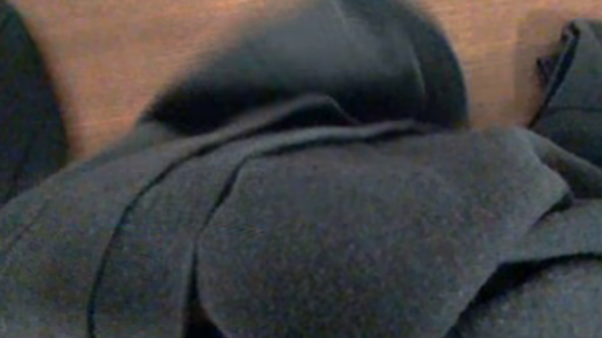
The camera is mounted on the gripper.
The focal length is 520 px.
Depth of point (541,82) from the viewer? I need it in centimeters.

That's 24 cm.

does point (8,134) sit further than 70 cm away from the lens

no

Depth of point (519,21) from the viewer? I need it in centimeters.

Close to 25 cm.

Kindly provide the distance between point (541,82) and point (111,78). I need it in centimeters.

21 cm

From the camera, how far is point (132,111)? I need it in centimeters.

The camera is 28 cm from point (132,111).

Depth of point (111,78) from the viewer? I need it in centimeters.

That's 28 cm.

